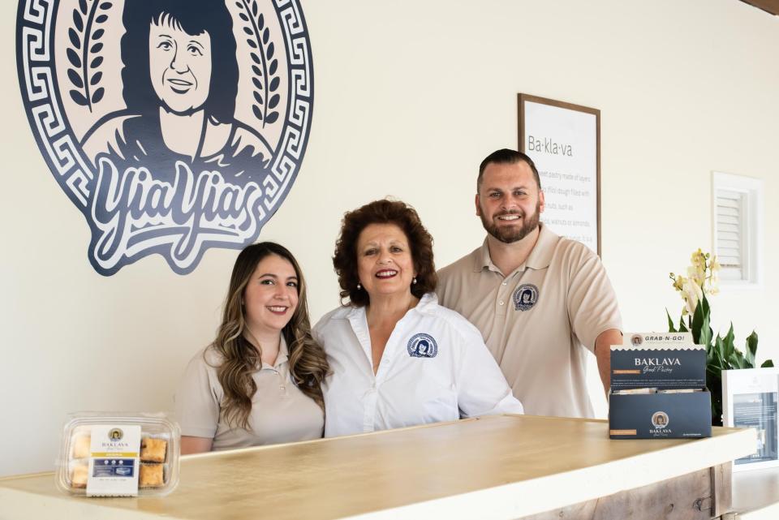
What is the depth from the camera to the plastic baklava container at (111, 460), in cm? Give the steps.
Edge pixels: (59, 456), (179, 456)
Physical size across the line of sight ≈ 18.4 cm
Size in the image = 179 − 59 = 120 px
Focal length ≈ 880 px
Depth = focal length × physical size / size in the image = 880 × 18.4 / 120 = 134.9 cm
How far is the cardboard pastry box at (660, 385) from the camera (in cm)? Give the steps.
Edge pixels: (659, 333), (659, 439)
Physical size across the line of sight ≈ 24.5 cm
Size in the image = 439 − 333 = 106 px
Depth = focal length × physical size / size in the image = 880 × 24.5 / 106 = 203.4 cm
